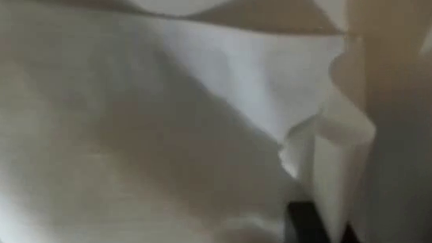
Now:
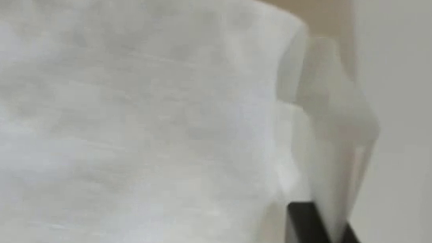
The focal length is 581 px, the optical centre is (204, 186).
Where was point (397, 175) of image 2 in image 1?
out of view
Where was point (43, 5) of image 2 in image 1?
out of view
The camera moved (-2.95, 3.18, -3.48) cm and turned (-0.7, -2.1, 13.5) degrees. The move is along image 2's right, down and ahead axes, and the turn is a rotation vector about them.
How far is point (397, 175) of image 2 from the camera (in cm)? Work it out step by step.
Same point in image 1: out of view, so can't triangulate
Depth ≈ 22.4 cm
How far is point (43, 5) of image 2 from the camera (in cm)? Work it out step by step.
Same point in image 1: out of view, so can't triangulate
Depth ≈ 17.0 cm
